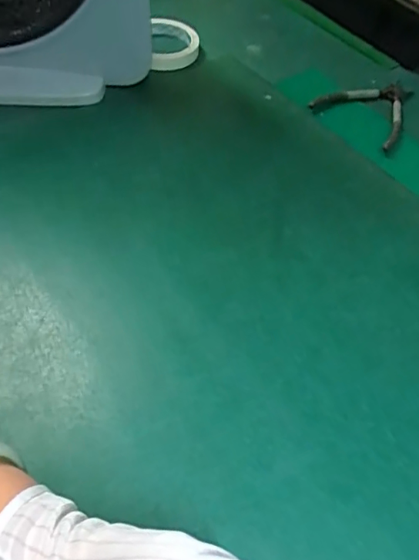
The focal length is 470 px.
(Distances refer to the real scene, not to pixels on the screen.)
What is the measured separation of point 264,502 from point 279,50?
0.558 metres

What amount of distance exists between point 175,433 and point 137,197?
0.232 metres

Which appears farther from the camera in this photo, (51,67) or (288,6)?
(288,6)

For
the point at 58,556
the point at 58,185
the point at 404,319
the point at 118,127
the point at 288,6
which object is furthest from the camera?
the point at 288,6

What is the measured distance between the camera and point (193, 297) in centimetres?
39.2

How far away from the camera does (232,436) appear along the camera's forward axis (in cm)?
32.9

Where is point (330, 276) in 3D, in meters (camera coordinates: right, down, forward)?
(0.107, -0.003, 0.415)

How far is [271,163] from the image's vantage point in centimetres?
48.2

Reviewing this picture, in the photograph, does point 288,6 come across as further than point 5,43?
Yes

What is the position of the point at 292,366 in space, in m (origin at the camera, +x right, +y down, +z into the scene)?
(0.064, 0.067, 0.360)

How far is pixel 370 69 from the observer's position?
24.09 inches

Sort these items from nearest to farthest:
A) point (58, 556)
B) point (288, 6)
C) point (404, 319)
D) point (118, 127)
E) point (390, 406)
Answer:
point (58, 556) → point (390, 406) → point (404, 319) → point (118, 127) → point (288, 6)

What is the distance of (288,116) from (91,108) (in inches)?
8.92

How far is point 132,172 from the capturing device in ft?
1.575

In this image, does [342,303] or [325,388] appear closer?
[325,388]

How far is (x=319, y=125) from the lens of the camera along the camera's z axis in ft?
1.769

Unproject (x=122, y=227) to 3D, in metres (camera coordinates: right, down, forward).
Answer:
(-0.080, -0.049, 0.432)

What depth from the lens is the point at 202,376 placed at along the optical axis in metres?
0.354

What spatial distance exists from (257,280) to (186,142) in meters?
0.184

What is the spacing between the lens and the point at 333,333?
1.238 feet

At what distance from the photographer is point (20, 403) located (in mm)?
331

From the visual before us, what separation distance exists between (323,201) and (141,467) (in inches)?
11.85

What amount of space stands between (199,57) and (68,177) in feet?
0.860
